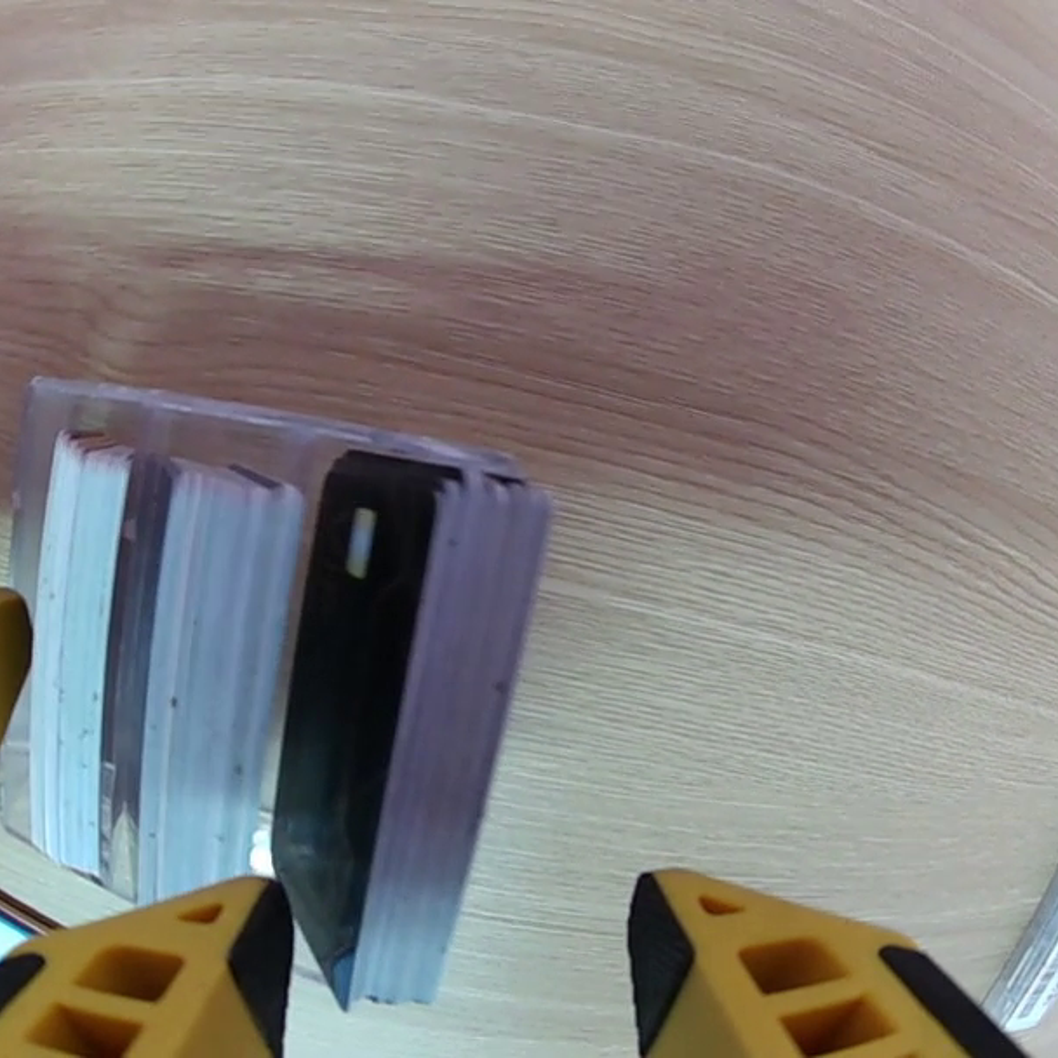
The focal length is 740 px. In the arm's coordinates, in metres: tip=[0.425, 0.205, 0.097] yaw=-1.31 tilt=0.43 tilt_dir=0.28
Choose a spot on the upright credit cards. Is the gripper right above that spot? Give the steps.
Upright credit cards: at (368, 696)
Going straight down, the gripper lands at: (466, 880)
Gap right in the image ≈ -0.013 m
Gap up in the image ≈ 0.027 m
Image right, in the arm's axes = (cos(yaw), sin(yaw)) = (cos(-1.31), sin(-1.31)) = (0.258, -0.966)
Image up, in the arm's axes = (-sin(yaw), cos(yaw)) = (0.966, 0.258)
Move = gap right × image right + gap up × image up = -0.013 × (0.258, -0.966) + 0.027 × (0.966, 0.258) = (0.023, 0.020) m
Goal = tip + move = (0.425, 0.205) + (0.023, 0.020) = (0.448, 0.225) m
Distance to move = √(0.023² + 0.020²) = 0.030 m
Lined up (within 0.02 m)? 0.030 ≥ 0.02, so no
